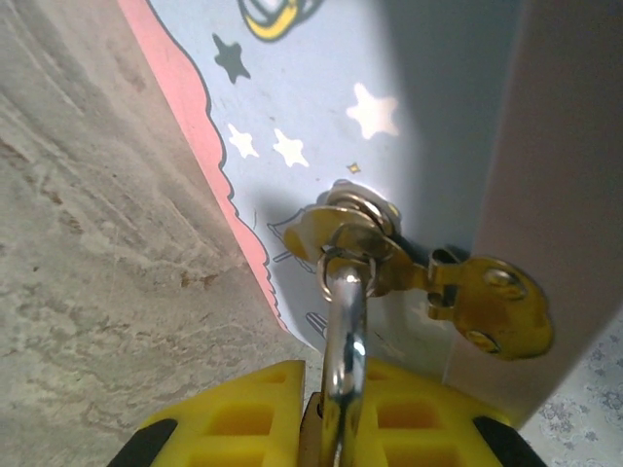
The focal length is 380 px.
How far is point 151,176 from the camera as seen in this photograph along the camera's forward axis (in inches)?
3.01

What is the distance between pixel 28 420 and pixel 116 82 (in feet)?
0.226

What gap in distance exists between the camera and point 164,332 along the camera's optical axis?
9.8 cm

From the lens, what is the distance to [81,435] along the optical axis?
0.290 ft

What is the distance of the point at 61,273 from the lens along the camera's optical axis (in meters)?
0.069

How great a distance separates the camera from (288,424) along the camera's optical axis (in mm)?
62

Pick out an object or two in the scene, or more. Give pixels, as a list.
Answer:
- pastel tin [321,78]

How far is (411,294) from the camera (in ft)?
0.229

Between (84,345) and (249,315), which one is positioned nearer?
(84,345)

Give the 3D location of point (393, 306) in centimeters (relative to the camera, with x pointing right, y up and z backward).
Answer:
(1.6, -1.4, -7.3)

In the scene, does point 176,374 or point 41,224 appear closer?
point 41,224

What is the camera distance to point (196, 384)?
4.64 inches

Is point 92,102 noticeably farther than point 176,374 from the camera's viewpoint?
No

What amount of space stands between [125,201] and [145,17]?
0.107 feet

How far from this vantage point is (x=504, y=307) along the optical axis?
0.185 feet

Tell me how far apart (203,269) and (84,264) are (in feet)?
0.105

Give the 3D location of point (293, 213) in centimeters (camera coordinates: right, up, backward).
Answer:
(-0.3, 0.4, -7.7)

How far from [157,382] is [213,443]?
0.052 m
